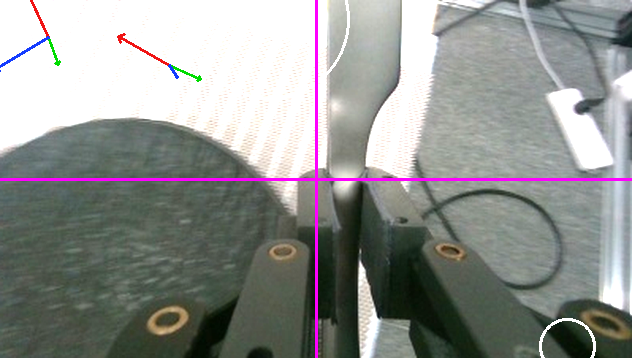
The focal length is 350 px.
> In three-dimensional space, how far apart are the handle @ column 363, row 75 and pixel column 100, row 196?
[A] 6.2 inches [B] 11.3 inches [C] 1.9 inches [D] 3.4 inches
[A]
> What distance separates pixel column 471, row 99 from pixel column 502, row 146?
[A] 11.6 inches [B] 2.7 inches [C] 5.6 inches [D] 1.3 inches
[C]
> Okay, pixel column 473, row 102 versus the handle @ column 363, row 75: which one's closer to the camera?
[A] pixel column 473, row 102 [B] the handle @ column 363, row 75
[B]
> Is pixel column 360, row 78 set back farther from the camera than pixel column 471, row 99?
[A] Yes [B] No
[B]
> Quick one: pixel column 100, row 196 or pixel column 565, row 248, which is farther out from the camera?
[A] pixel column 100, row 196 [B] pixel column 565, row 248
[B]
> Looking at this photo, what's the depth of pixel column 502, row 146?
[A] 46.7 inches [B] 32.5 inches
[B]
